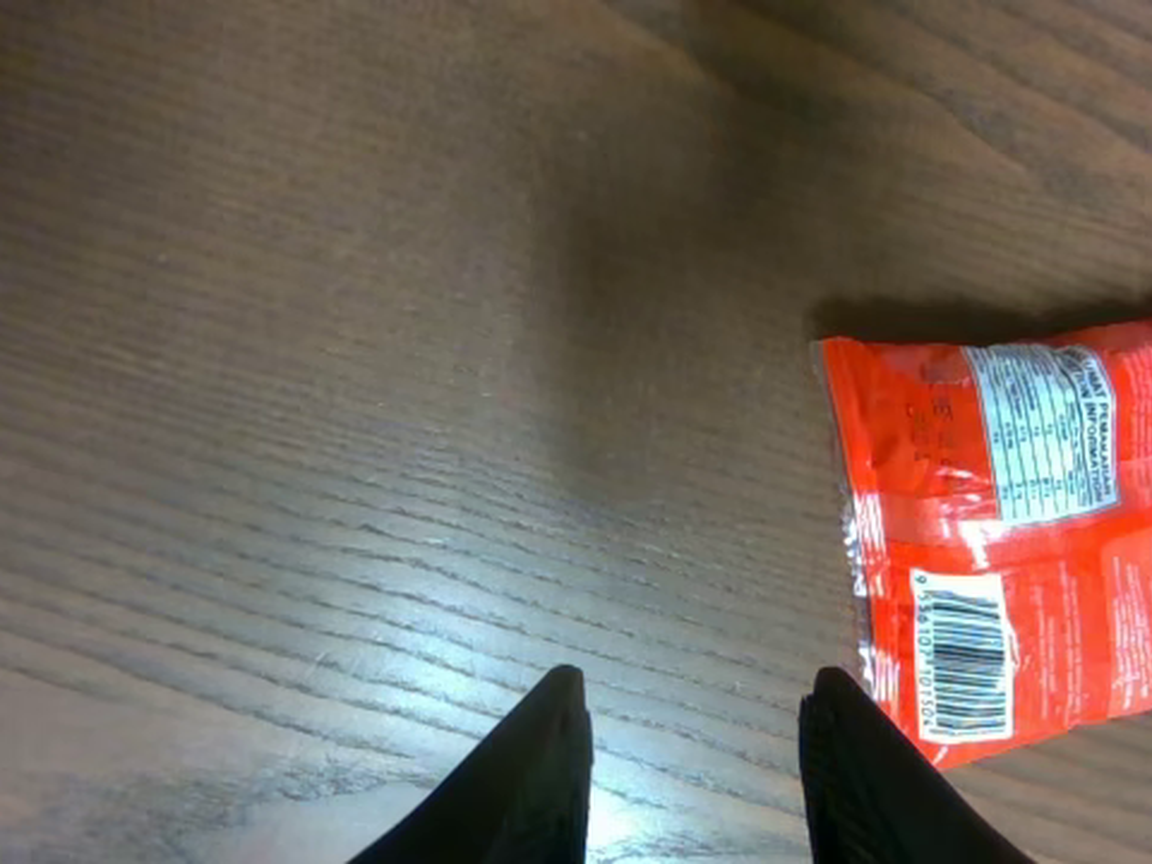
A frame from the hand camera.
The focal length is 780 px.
How wide does the white barcode label at pixel 963,637 measure? [cm] Digits only.
2.2
So how far away from us is the white barcode label at pixel 963,637 in this picture? [cm] Digits only.
18.2
